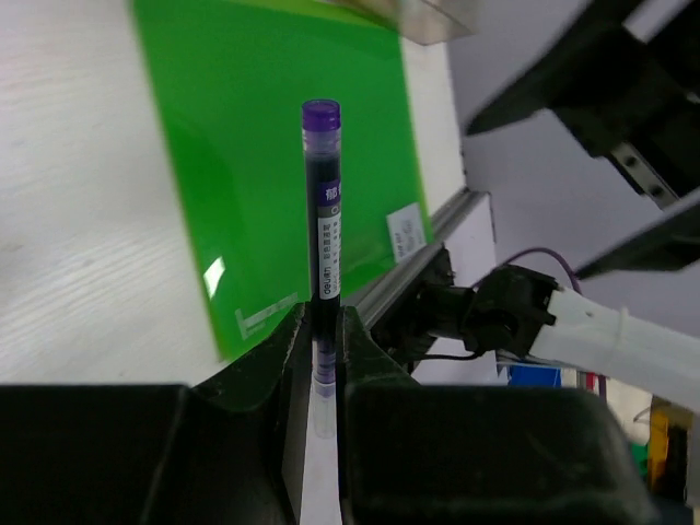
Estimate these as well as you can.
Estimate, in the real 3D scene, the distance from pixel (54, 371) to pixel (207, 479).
8.5 in
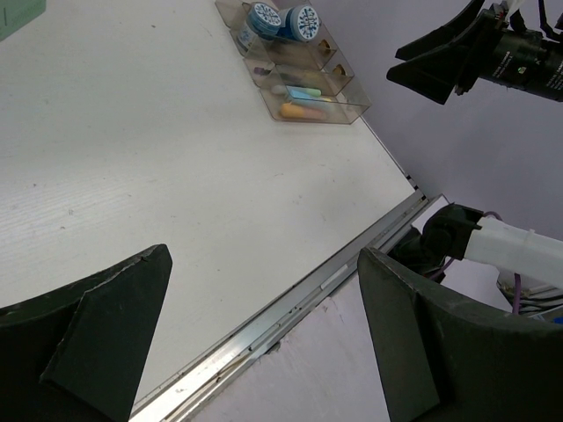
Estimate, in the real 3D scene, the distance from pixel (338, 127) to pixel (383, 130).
7.3 in
